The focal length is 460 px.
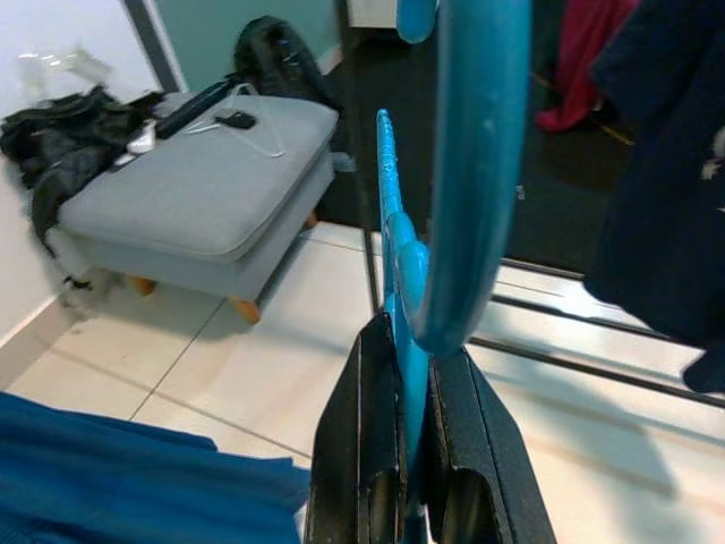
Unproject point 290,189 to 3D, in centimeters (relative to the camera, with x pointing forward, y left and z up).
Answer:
(97.8, 15.5, 16.4)

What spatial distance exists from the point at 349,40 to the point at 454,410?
21.95 inches

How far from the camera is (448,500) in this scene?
6.6 centimetres

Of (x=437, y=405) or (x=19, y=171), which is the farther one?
(x=19, y=171)

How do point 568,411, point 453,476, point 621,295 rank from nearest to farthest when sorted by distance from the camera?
point 453,476, point 621,295, point 568,411

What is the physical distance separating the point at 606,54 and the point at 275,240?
695mm

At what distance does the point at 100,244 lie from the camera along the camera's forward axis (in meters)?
0.970

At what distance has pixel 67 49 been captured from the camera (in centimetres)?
105.0

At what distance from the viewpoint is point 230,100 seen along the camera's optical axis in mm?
1183

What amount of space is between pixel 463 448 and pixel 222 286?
3.061 feet

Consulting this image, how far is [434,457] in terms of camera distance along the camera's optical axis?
0.226 feet

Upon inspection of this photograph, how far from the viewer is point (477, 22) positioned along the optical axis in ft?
0.229

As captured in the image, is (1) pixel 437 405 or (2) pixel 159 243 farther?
(2) pixel 159 243

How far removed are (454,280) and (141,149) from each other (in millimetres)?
1131

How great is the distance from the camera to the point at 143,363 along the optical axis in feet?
3.606

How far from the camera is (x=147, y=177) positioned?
96.4cm

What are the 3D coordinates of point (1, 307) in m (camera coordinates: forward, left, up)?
(1.054, 0.831, -0.094)

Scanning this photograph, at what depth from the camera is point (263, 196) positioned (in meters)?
0.910

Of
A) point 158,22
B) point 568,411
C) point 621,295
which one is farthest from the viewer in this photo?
point 158,22

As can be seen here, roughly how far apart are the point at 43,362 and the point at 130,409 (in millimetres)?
318

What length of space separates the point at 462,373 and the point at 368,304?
107.2 centimetres

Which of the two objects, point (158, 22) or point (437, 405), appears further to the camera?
point (158, 22)

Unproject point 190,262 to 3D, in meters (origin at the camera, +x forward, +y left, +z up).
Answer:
(0.905, 0.340, 0.009)
